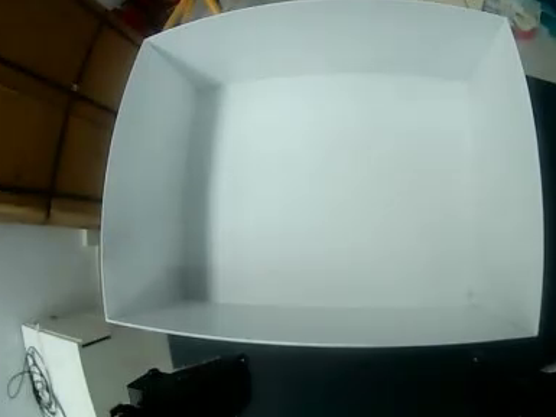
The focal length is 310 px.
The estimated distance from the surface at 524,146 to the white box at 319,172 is 22.3cm.
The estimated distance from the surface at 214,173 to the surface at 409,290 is 27.7cm.
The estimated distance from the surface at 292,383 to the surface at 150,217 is 25.6cm.
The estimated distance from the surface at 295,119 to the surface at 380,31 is 14.9cm.
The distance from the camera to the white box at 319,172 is 35.2cm.
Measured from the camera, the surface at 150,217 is 33.1cm away.
